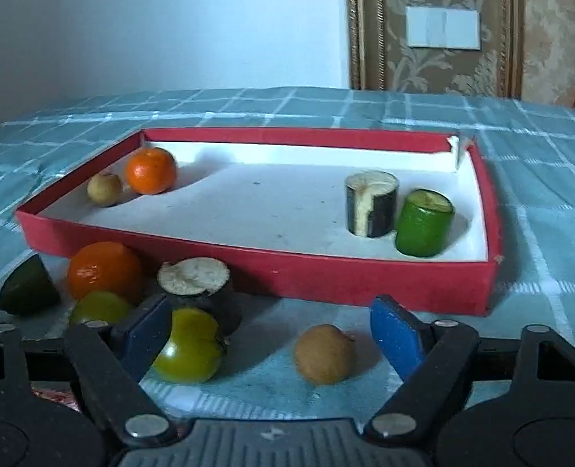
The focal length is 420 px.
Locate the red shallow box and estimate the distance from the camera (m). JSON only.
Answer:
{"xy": [331, 273], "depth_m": 0.208}

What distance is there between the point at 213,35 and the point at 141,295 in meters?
0.849

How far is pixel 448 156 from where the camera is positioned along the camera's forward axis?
0.346 metres

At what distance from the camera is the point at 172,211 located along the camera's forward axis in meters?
0.323

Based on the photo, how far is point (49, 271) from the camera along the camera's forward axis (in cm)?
25.9

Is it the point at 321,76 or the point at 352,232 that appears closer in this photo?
the point at 352,232

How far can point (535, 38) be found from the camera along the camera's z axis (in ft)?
2.787

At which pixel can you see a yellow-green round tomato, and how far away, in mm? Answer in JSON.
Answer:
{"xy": [191, 346], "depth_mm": 169}

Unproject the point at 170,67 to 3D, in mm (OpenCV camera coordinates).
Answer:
(-286, -405, 945)

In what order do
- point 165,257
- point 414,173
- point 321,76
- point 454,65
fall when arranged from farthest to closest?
point 321,76 > point 454,65 > point 414,173 > point 165,257

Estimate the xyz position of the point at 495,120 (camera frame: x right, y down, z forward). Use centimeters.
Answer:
(27.9, -14.6, 49.6)

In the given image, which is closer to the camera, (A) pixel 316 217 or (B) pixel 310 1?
(A) pixel 316 217

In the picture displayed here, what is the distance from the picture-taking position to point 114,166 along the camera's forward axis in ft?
1.225

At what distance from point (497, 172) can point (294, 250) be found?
0.223 meters

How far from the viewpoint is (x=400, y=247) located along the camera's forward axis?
0.846ft

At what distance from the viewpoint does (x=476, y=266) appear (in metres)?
0.187

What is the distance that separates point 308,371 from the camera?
17.4 centimetres

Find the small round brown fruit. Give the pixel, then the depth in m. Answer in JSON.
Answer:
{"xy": [325, 354], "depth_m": 0.173}

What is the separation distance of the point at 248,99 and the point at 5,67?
31.51 inches

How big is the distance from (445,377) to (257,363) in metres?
0.133
